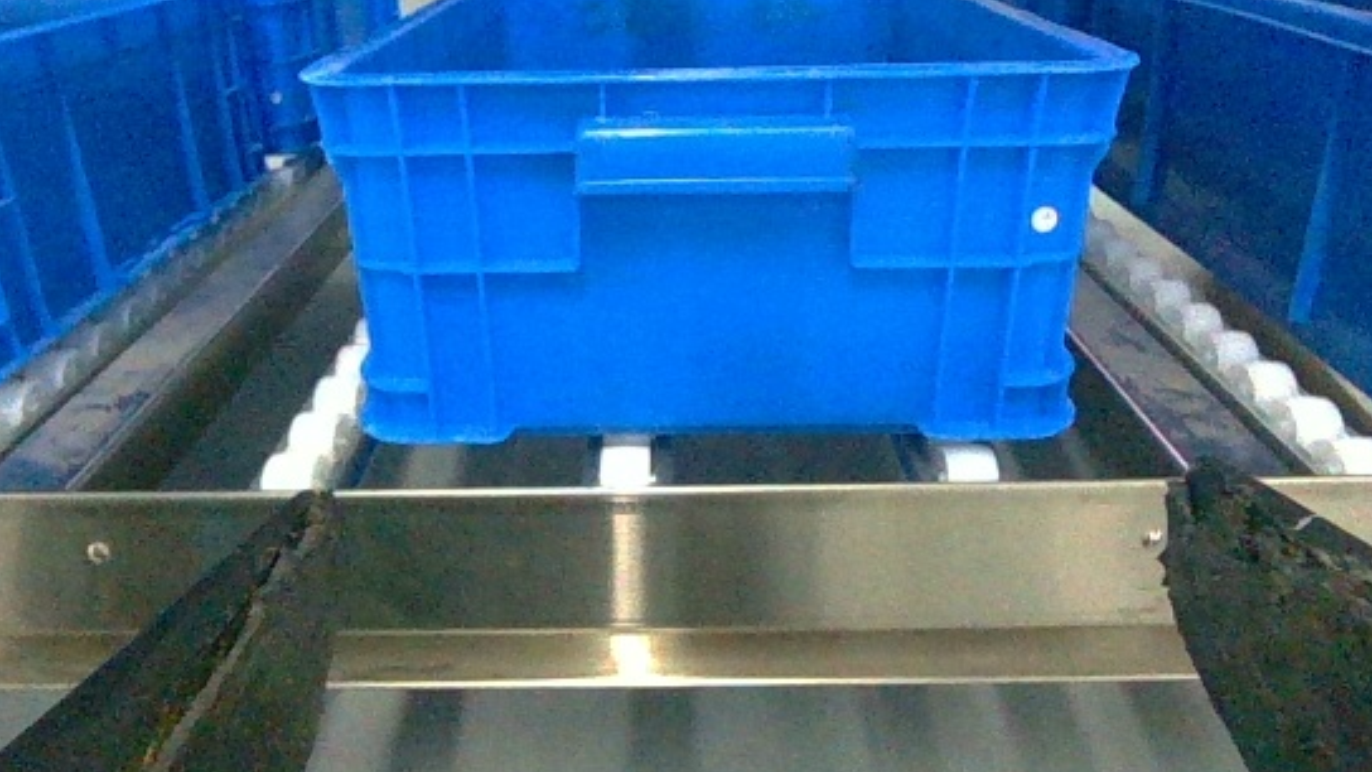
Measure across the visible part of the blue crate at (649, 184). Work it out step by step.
Actual size: about 28.9 cm
Endpoints: (344, 186), (1091, 182)
Size in the image = sqrt((1091 - 344)^2 + (186 - 182)^2) = 747 px
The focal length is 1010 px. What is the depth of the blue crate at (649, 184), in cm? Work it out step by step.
Depth = focal length * actual size / size in the image = 1010 * 28.9 / 747 = 39.1 cm
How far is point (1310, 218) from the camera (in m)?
0.502
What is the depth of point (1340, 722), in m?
0.074
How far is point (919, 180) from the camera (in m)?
0.384
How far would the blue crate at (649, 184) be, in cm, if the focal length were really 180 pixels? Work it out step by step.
Depth = focal length * actual size / size in the image = 180 * 28.9 / 747 = 7.0 cm
